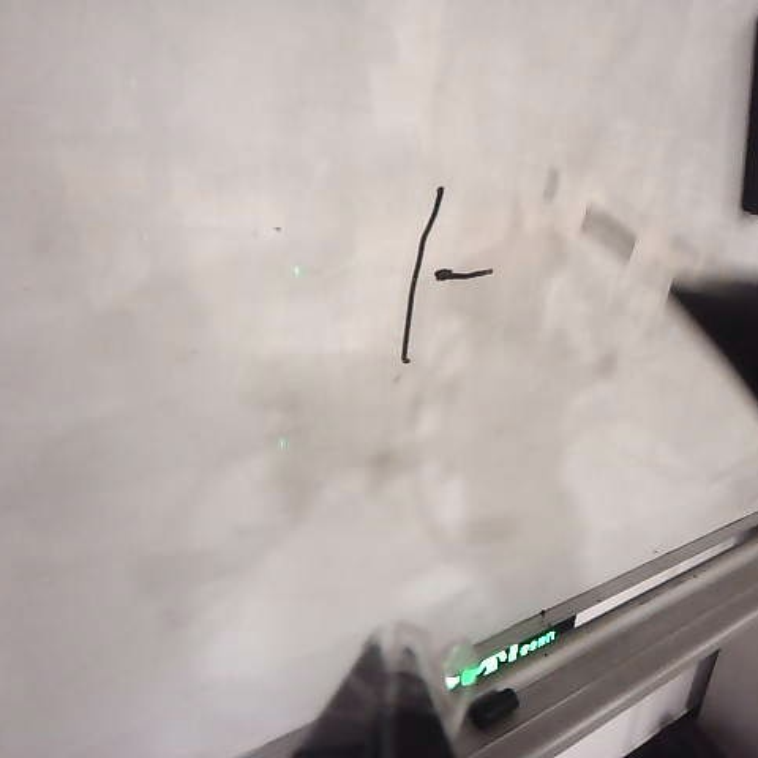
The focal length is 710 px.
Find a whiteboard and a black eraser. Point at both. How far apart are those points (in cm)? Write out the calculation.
Whiteboard: at (204, 480), depth ~ 30.9 cm
Black eraser: at (491, 706), depth ~ 48.4 cm
Gap across the image ~ 22.1 cm
Depth gap = 48.4 - 30.9 = 17.5 cm
Straight-line distance = sqrt(gap across the image**2 + depth gap**2) = sqrt(22.1**2 + 17.5**2) = 28.2 cm
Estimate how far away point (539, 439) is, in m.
0.444
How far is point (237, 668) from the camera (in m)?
0.367
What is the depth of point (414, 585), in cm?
42.7
